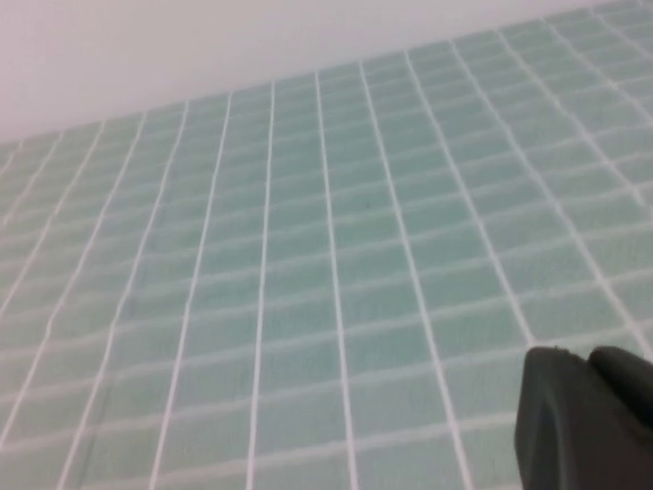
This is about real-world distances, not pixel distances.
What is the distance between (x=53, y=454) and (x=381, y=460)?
169 mm

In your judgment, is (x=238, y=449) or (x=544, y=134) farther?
(x=544, y=134)

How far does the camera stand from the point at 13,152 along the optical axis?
753 millimetres

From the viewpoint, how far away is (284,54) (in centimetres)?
71.7

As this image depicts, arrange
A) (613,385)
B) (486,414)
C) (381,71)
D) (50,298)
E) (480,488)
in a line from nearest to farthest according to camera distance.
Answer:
(613,385) < (480,488) < (486,414) < (50,298) < (381,71)

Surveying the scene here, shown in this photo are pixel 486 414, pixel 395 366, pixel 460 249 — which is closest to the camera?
pixel 486 414

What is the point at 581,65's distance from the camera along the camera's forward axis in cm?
60.2

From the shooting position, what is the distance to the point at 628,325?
33.4 cm

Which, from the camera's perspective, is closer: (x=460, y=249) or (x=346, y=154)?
(x=460, y=249)

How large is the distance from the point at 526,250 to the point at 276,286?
0.151 meters

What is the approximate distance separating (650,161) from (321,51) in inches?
14.62

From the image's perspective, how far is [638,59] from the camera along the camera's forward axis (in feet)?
1.915

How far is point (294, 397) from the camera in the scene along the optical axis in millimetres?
338

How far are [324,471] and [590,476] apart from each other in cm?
24.0

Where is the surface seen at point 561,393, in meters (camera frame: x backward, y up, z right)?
(-0.093, -0.020, 0.031)

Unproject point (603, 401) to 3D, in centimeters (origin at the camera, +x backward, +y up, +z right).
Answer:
(-9.1, -2.1, 3.6)

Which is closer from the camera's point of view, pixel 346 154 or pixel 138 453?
pixel 138 453

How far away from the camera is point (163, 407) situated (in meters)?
0.353

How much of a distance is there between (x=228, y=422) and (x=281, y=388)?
0.031m

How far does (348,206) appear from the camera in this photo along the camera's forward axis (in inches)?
19.22

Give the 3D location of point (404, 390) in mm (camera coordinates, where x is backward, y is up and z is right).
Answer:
(-328, -70, 37)

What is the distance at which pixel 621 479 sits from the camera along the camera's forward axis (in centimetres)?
7.1

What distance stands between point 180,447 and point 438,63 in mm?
484
